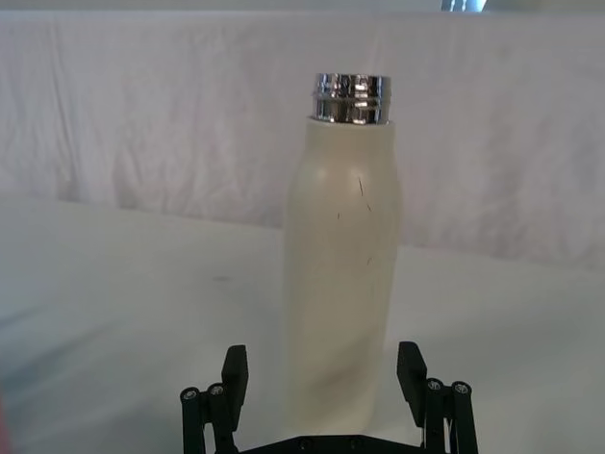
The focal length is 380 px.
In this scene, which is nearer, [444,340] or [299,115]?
[444,340]

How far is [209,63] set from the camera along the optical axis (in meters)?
0.556

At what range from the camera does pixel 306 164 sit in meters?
0.196

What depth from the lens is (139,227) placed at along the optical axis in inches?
22.74

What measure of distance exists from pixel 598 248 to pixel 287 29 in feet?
1.692

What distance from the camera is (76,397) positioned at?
27.0cm

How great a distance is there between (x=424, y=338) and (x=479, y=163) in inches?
10.85

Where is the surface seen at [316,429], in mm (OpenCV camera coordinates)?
(9, 129, 237)

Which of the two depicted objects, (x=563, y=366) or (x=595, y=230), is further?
(x=595, y=230)

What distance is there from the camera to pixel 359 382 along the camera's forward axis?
0.228m

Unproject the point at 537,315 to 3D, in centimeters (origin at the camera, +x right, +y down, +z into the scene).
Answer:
(24.4, 9.2, 38.6)

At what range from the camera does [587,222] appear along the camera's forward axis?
49.5cm

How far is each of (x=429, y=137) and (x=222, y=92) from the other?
305 millimetres

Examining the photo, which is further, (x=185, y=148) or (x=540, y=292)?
(x=185, y=148)

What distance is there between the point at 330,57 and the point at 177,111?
0.250m

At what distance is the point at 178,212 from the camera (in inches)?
25.77

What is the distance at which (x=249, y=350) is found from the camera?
0.323 meters

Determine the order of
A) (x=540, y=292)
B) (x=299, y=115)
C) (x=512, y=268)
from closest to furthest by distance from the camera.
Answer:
(x=540, y=292) → (x=512, y=268) → (x=299, y=115)

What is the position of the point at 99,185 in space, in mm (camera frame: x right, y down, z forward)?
(-361, -74, 676)

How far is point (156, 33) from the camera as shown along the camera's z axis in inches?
22.10

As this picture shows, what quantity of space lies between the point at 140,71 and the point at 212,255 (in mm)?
319

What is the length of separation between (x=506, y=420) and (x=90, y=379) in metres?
0.307

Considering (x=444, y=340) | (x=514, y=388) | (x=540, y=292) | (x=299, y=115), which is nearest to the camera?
(x=514, y=388)
